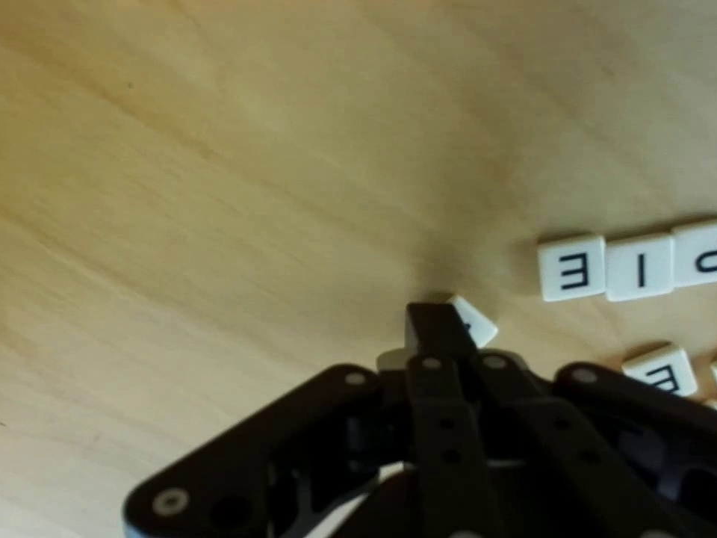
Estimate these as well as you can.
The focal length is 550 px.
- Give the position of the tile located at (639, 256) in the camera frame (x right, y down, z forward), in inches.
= 3.5, -0.2, 6.3
